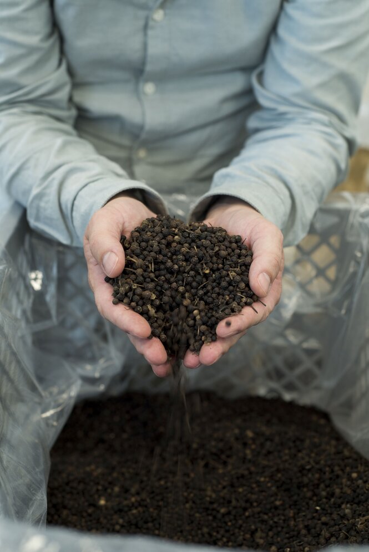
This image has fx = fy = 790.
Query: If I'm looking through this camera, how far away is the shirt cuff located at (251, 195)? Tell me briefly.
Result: 73.5 cm.
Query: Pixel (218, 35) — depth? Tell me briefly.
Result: Maybe 81.8 cm.
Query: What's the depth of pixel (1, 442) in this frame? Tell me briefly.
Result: Approximately 66.1 cm.
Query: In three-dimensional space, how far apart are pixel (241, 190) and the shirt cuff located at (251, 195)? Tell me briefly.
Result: It comes to 1.1 cm.
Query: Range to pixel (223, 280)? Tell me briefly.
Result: Looks like 68.9 cm.
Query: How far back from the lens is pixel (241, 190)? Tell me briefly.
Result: That's 73.7 cm.
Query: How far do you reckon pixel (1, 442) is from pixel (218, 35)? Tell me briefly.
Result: They're about 46.2 cm apart.
